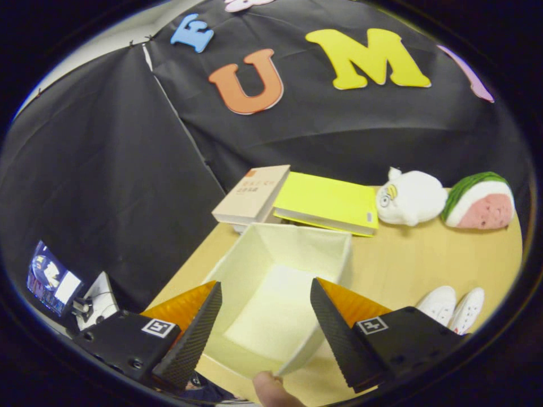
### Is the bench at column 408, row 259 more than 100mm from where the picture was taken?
Yes

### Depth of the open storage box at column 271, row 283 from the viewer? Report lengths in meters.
Approximately 0.368m.

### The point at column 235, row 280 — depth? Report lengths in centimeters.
Approximately 30.8cm.

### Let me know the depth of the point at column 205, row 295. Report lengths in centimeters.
It's about 11.2cm away.

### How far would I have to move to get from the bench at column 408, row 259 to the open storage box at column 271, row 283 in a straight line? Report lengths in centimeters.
Around 31.9cm.

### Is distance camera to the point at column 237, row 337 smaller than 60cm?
Yes

